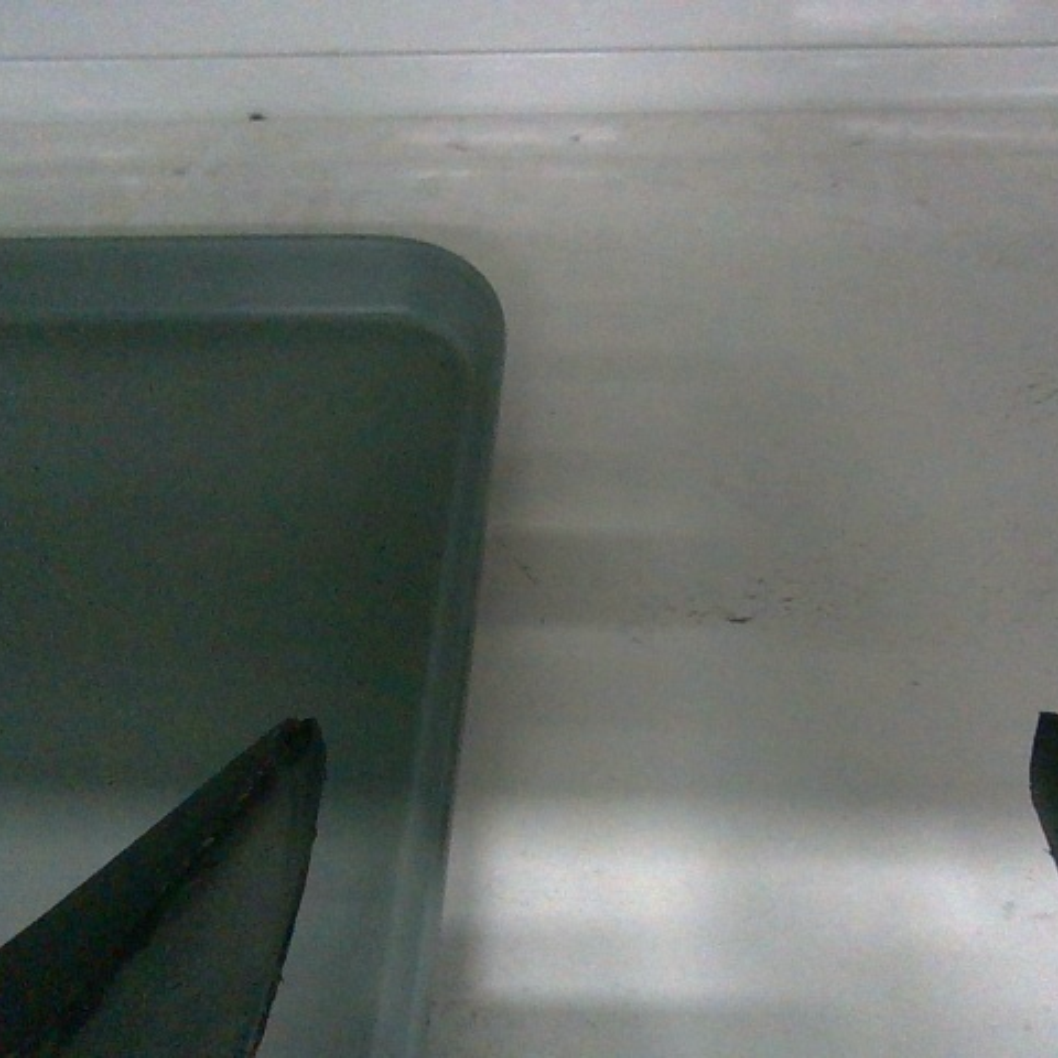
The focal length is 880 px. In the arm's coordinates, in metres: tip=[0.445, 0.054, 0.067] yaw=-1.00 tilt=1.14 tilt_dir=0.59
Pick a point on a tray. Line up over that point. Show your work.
Tray: at (159, 510)
Spot straight below the gripper: (664, 855)
Offset right in the picture ≈ -0.098 m
Offset up in the picture ≈ 0.065 m
Picture right, in the arm's axes = (cos(yaw), sin(yaw)) = (cos(-1.00), sin(-1.00)) = (0.540, -0.841)
Picture up, in the arm's axes = (-sin(yaw), cos(yaw)) = (0.841, 0.540)
Move = offset right · picture right + offset up · picture up = -0.098 · (0.540, -0.841) + 0.065 · (0.841, 0.540) = (0.002, 0.118) m
Target = tip + move = (0.445, 0.054) + (0.002, 0.118) = (0.447, 0.172) m
Distance to move = √(0.002² + 0.118²) = 0.118 m
Lined up to begin with (within 0.02 m)? 0.118 ≥ 0.02, so no
